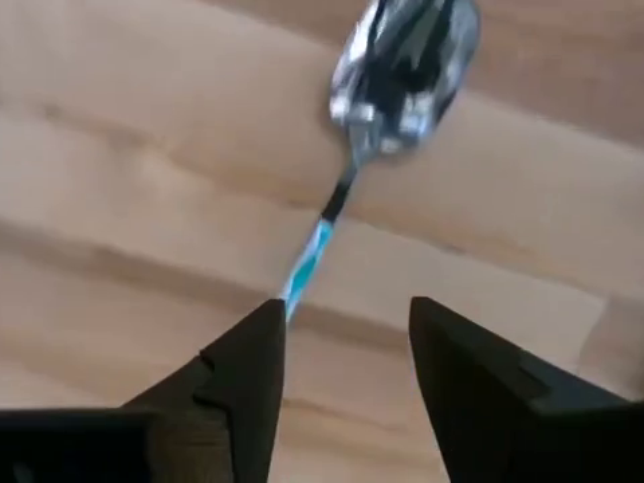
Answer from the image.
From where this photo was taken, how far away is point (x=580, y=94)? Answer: It's roughly 144 mm from the lens.
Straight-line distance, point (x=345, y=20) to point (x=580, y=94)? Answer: Looks like 80 mm.
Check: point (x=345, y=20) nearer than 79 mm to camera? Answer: no
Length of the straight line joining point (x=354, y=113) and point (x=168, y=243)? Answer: roughly 82 mm
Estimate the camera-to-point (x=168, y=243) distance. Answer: Maybe 159 mm.
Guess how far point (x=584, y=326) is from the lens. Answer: The camera is 175 mm from point (x=584, y=326).
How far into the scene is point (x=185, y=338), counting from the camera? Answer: It's 174 mm away.
